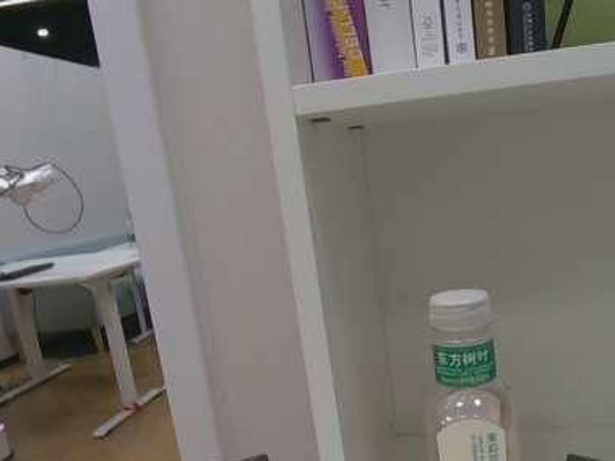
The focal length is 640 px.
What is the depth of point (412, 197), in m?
0.64
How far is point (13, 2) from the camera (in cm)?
535.8
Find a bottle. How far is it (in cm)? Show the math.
Position in the image: (471, 440)
Endpoints: (428, 412), (510, 402)
Size in the image = √((510 - 428)² + (412 - 402)²) = 83 px
True size ≈ 5.4 cm
Depth = focal length × true size / size in the image = 640 × 5.4 / 83 = 41.6 cm
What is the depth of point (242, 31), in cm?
62.0
